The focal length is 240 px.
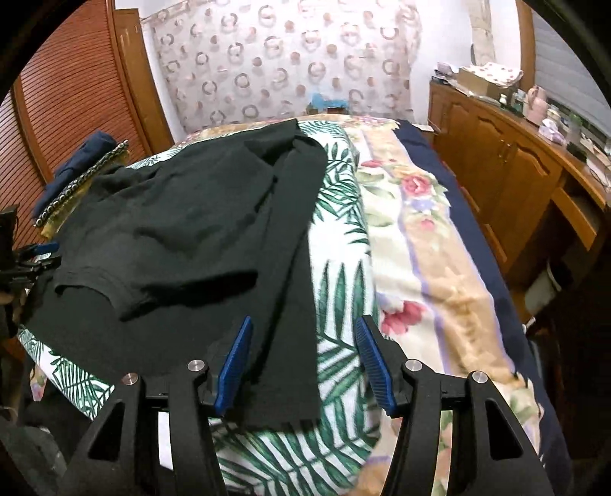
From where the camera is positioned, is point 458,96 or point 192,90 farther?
point 192,90

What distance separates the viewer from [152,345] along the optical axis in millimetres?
109

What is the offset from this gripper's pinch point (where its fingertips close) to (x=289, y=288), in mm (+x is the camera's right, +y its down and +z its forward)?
(-9, -21, 3)

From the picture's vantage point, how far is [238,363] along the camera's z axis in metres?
0.084

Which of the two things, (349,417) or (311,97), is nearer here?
(349,417)

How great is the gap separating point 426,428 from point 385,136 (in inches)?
47.34

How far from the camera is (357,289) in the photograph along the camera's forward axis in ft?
0.429

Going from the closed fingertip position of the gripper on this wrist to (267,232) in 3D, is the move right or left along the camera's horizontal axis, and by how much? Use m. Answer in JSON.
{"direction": "left", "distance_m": 0.025}

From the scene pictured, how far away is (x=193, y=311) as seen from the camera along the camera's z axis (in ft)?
0.414

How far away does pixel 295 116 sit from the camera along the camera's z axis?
177.5 cm

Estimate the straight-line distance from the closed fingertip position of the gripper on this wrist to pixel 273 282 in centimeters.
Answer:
3.0

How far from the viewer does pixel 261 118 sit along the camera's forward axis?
180.8 centimetres

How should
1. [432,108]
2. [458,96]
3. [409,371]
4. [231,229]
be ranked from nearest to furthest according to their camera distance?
[409,371] → [231,229] → [458,96] → [432,108]

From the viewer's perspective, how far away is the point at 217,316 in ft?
0.406

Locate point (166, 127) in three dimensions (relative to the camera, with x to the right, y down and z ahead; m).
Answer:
(-1.199, -1.165, 1.580)

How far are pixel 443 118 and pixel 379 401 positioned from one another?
196.9 centimetres

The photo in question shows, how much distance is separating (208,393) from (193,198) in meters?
0.172

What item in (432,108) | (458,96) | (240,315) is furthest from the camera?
(432,108)

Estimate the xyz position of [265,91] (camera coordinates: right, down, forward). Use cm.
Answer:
(-32.0, -142.7, 161.1)

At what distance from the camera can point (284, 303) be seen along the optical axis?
0.412 feet

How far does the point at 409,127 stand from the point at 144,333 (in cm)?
146.6

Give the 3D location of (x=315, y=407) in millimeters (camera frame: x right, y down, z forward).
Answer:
(5, 64, 90)

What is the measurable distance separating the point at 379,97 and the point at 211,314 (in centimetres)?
206.1

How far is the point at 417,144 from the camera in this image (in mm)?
927

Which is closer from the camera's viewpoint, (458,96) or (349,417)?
(349,417)

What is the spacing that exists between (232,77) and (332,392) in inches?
87.83

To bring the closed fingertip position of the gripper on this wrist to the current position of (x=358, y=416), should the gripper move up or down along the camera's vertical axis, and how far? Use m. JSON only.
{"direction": "down", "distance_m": 0.034}
